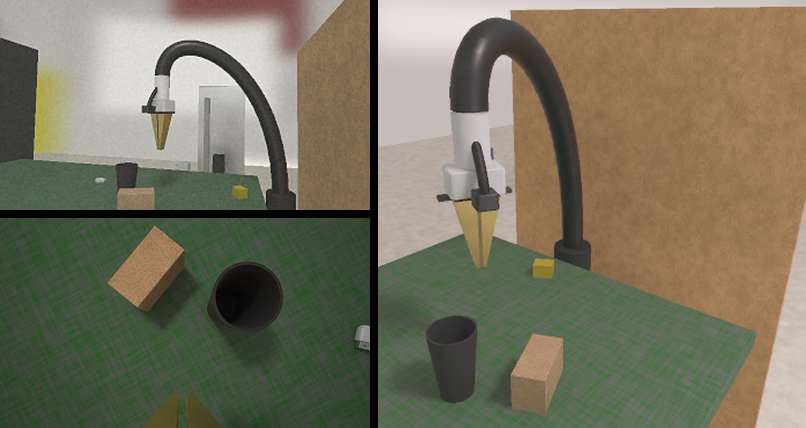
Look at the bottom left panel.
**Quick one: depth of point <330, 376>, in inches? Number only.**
10.3

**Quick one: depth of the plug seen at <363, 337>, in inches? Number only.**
9.9

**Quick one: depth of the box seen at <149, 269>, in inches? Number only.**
8.0

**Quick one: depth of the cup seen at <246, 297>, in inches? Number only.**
8.6

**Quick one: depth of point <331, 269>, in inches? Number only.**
10.4

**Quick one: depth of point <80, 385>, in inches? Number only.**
10.1

